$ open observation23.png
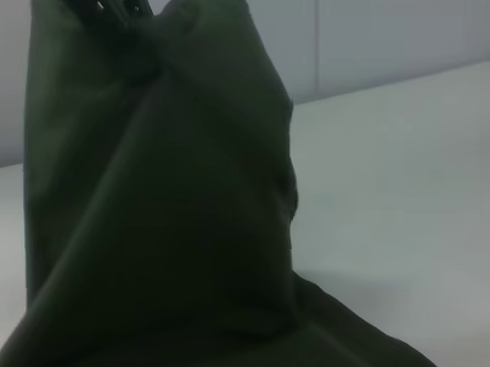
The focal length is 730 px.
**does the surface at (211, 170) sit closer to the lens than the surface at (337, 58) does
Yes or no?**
Yes.

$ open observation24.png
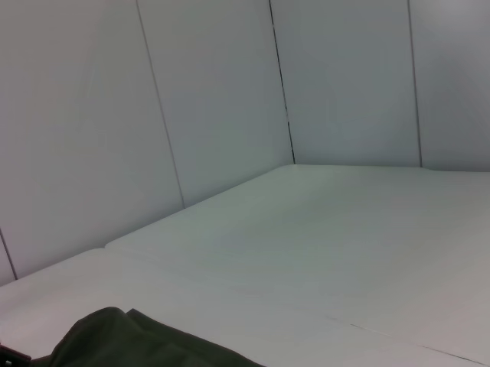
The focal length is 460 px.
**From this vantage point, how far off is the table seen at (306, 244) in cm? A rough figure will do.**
73cm.

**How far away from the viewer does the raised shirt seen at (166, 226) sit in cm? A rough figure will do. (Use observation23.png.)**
44cm.

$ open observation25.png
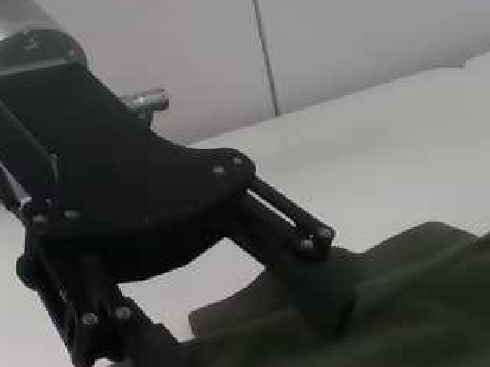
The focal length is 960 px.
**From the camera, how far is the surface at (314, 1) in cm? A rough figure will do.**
82cm.

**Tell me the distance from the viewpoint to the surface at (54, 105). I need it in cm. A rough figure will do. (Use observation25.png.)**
33cm.

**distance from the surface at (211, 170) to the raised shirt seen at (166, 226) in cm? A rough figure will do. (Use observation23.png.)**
4cm.

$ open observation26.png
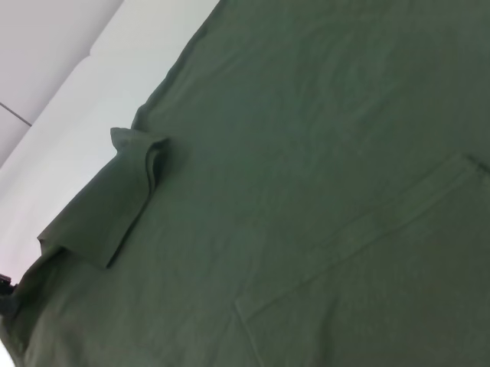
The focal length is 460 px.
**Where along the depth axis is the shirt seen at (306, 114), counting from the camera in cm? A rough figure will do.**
41cm.

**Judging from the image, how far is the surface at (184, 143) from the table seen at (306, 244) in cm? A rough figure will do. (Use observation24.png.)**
46cm.

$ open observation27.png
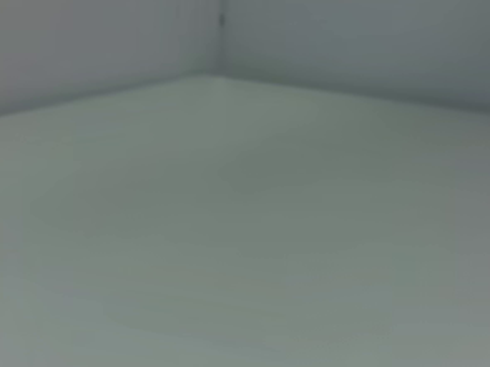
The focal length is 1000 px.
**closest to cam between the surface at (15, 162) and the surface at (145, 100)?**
The surface at (15, 162).

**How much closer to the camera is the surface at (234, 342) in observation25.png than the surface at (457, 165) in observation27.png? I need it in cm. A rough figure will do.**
34cm.

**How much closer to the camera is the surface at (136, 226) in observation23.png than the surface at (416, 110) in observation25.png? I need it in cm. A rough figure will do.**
33cm.

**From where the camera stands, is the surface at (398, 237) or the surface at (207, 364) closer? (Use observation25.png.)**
The surface at (207, 364).

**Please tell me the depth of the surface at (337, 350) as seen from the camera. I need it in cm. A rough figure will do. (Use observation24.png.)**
47cm.

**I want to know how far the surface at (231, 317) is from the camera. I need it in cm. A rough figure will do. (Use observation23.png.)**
47cm.

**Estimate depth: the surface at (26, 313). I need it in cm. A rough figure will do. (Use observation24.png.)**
69cm.

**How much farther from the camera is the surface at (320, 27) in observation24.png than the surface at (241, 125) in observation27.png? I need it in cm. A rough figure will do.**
16cm.

